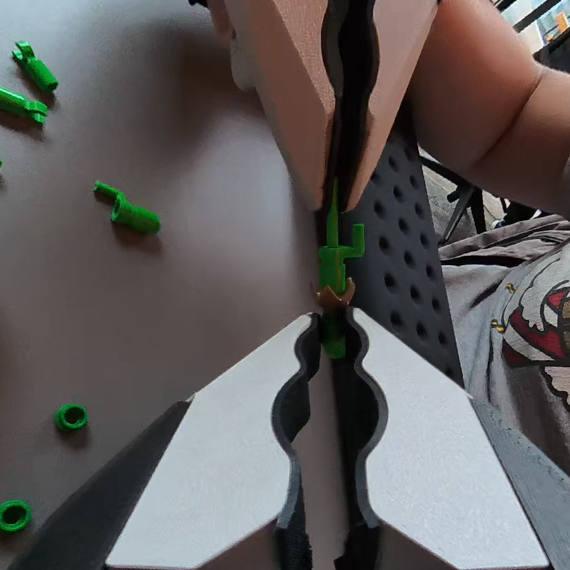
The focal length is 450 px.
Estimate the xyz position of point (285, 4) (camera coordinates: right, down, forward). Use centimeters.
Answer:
(0.2, -6.5, 12.3)

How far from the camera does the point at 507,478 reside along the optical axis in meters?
0.068

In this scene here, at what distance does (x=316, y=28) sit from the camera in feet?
0.411

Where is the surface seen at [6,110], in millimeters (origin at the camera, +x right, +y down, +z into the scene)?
(-83, -50, 160)

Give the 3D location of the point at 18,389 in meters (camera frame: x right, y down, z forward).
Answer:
(-0.069, 0.030, 0.127)

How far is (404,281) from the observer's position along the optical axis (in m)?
0.235

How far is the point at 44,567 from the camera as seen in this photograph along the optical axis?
2.49 inches

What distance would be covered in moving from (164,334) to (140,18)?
139 mm

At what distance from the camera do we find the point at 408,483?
0.070 m

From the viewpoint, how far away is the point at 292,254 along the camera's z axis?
0.727ft

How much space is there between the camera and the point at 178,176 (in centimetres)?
19.5

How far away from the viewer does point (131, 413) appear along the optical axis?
0.465ft

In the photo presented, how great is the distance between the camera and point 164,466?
7.9 cm
